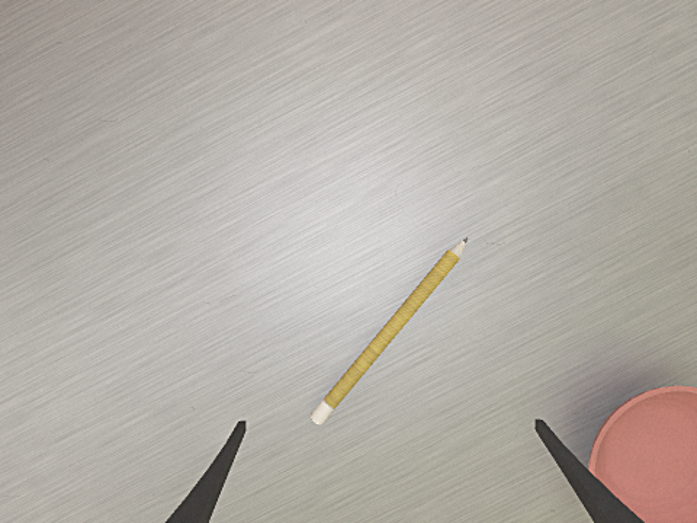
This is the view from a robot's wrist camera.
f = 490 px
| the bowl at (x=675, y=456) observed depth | 28.4 cm |
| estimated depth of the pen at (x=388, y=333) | 26.7 cm |
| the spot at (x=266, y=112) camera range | 26.2 cm |
